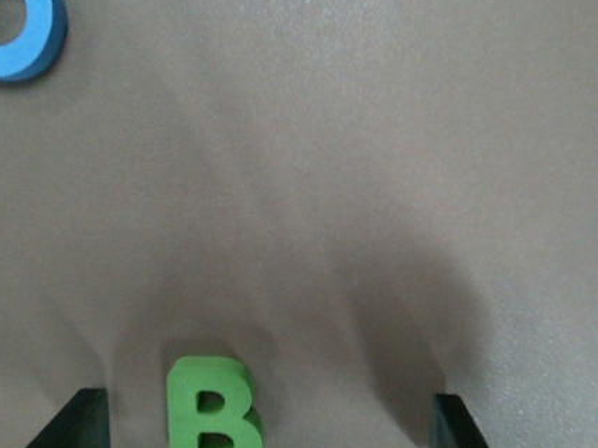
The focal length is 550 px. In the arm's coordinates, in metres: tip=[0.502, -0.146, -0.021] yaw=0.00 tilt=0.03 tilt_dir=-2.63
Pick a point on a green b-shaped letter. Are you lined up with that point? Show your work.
Green b-shaped letter: pixel (214, 424)
Spot straight below the gripper: (271, 419)
Offset right in the image: about -0.012 m
Offset up in the image: about 0.010 m
Image right, in the arm's axes = (cos(yaw), sin(yaw)) = (cos(0.00), sin(0.00)) = (1.000, 0.000)
Image up, in the arm's axes = (-sin(yaw), cos(yaw)) = (0.000, 1.000)
Move = offset right * image right + offset up * image up = -0.012 * (1.000, 0.000) + 0.010 * (0.000, 1.000) = (-0.012, 0.010) m
Target = tip + move = (0.502, -0.146) + (-0.012, 0.010) = (0.490, -0.136) m
Distance to move = sqrt((-0.012)^2 + 0.010^2) = 0.016 m
Lined up (within 0.02 m)? 0.016 < 0.02, so yes
